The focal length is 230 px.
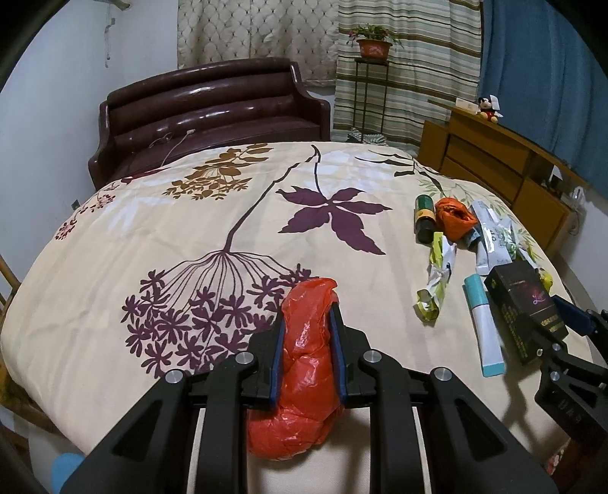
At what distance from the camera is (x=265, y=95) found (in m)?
1.765

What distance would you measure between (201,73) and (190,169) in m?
1.891

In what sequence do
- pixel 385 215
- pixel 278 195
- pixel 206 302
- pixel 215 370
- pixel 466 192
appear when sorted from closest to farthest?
pixel 215 370, pixel 206 302, pixel 385 215, pixel 278 195, pixel 466 192

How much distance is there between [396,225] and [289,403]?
20.6 cm

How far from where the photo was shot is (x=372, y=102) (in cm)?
173.4

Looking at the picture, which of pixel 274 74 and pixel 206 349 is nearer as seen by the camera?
pixel 206 349

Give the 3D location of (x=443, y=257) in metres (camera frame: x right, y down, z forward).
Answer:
(0.117, 0.002, 0.176)

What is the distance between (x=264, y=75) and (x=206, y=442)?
7.861ft

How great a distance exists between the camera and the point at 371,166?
37.9cm

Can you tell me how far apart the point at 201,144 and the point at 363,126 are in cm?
142.3

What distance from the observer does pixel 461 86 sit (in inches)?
52.48

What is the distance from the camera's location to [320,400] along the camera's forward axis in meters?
0.077

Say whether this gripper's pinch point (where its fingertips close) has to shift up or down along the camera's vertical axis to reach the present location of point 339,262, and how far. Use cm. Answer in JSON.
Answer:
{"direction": "up", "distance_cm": 2.9}

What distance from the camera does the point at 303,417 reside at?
73 mm

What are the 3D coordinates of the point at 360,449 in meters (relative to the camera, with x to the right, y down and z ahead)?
(0.028, 0.104, 0.090)

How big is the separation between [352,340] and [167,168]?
50.4 centimetres

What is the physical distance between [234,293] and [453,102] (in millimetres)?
2369

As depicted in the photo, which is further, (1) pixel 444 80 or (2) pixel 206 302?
(1) pixel 444 80

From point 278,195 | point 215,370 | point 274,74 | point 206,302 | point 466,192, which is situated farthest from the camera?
point 274,74

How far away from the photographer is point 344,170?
32.6cm

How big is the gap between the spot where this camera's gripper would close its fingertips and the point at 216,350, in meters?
0.064

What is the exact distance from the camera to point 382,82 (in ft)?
5.126

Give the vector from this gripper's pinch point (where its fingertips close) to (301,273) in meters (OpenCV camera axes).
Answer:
(-0.005, -0.021, 0.052)

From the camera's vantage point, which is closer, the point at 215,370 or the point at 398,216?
the point at 215,370

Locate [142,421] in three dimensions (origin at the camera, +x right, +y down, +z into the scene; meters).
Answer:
(-0.049, 0.049, 0.042)

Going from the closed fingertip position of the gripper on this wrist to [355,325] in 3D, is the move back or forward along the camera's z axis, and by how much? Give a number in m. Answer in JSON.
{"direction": "forward", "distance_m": 0.020}

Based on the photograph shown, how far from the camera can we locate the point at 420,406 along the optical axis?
0.202 feet
